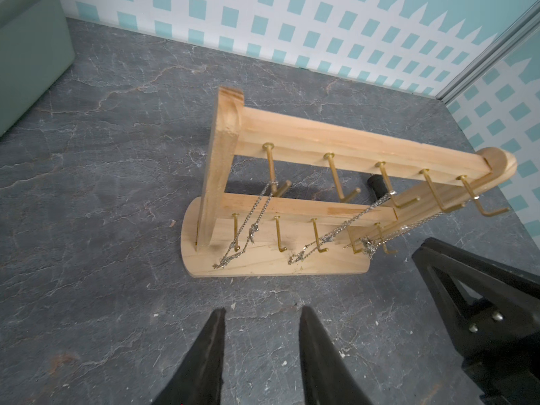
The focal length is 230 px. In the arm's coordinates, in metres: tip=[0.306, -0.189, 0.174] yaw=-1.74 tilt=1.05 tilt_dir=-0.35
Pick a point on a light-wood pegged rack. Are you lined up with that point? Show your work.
Light-wood pegged rack: pixel (320, 140)
Spot straight below the gripper: (214, 336)
Error right in the image ≈ 0.032 m
Error up in the image ≈ 0.091 m
Image right, in the arm's axes = (cos(yaw), sin(yaw)) = (cos(-1.74), sin(-1.74)) = (-0.168, -0.986)
Image up, in the arm's axes = (-sin(yaw), cos(yaw)) = (0.986, -0.168)
Move = error right × image right + error up × image up = 0.032 × (-0.168, -0.986) + 0.091 × (0.986, -0.168) = (0.084, -0.047) m
New position = tip + move = (0.306, -0.189) + (0.084, -0.047) = (0.390, -0.236) m
Distance to move = √(0.084² + (-0.047)²) = 0.096 m
Lined up (within 0.02 m)? 0.096 ≥ 0.02, so no
